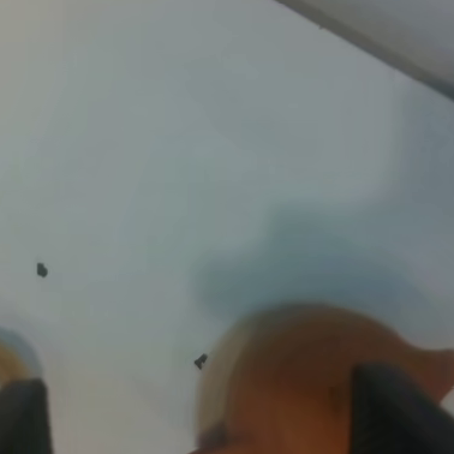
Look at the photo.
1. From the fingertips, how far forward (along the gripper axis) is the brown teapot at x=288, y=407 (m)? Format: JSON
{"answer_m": 0.165}
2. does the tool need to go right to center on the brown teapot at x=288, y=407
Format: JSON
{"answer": true}
